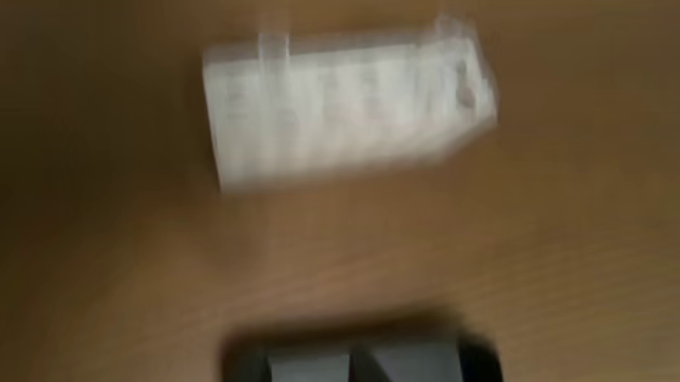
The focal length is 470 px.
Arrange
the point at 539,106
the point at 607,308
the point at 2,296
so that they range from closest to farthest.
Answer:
the point at 2,296 < the point at 607,308 < the point at 539,106

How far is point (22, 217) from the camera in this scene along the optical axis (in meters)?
0.312

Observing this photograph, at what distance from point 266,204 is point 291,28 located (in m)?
0.149

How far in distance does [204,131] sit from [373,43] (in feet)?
0.522

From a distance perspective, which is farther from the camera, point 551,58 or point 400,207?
point 551,58

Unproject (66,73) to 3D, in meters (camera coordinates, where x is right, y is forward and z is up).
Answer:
(-0.206, 0.338, 0.089)

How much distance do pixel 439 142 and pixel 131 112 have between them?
236 millimetres

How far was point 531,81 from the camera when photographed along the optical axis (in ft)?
1.387

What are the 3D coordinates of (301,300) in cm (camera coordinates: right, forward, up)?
(-2.9, 34.0, -8.1)

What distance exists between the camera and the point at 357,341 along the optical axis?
1.115 feet

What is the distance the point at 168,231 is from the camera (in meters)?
0.332

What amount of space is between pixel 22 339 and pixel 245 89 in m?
0.227

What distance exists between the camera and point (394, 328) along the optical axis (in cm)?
34.9

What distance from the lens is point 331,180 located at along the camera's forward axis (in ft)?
1.201

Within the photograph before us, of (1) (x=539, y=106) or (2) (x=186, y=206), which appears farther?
(1) (x=539, y=106)

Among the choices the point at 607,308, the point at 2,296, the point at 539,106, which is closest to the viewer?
the point at 2,296

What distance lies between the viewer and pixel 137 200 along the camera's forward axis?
33.1 cm

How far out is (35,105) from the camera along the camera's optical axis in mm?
328

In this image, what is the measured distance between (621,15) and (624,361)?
0.314 metres

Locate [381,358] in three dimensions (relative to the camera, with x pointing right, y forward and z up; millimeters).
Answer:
(30, 341, -123)

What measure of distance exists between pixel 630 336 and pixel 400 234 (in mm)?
208

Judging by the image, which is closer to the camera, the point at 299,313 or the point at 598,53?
the point at 299,313

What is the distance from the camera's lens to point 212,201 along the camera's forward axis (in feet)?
1.126
